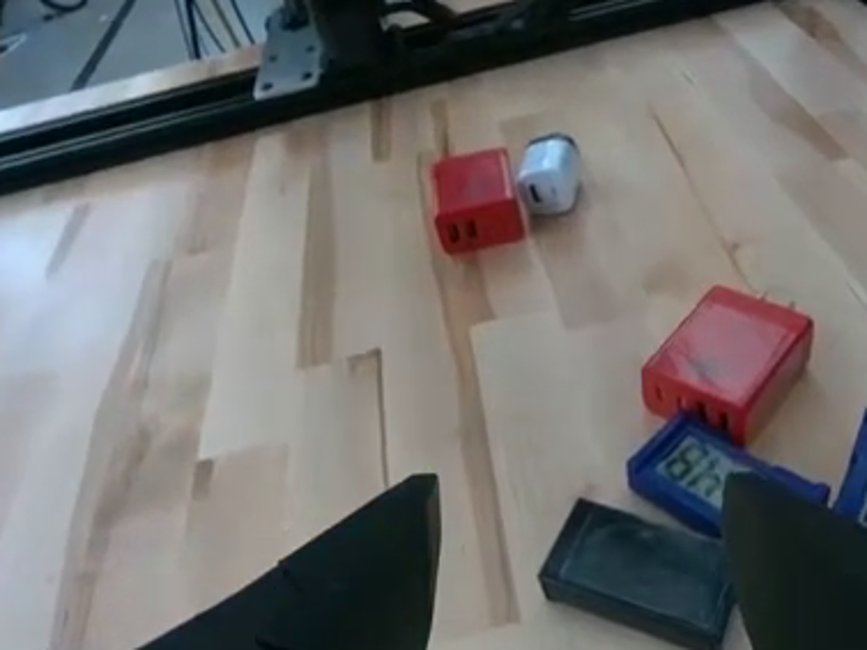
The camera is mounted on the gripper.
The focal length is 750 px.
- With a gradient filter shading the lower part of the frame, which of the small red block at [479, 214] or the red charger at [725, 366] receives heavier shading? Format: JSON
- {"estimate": "the red charger"}
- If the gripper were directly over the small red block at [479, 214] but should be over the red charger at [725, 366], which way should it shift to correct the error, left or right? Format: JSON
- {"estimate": "right"}
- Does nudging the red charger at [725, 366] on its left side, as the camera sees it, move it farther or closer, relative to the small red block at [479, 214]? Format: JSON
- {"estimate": "farther"}
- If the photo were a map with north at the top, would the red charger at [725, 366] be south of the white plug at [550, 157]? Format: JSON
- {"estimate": "yes"}
